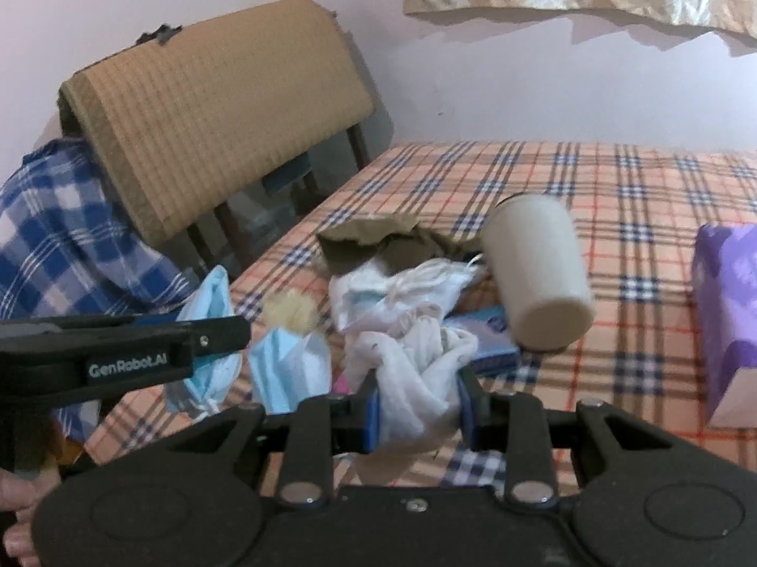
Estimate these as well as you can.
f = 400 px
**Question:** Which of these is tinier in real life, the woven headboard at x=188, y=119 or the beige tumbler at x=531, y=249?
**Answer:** the beige tumbler

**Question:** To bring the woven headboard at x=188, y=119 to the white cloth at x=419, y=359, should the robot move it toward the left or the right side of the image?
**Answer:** right

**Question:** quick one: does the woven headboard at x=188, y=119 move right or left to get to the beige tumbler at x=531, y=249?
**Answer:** right

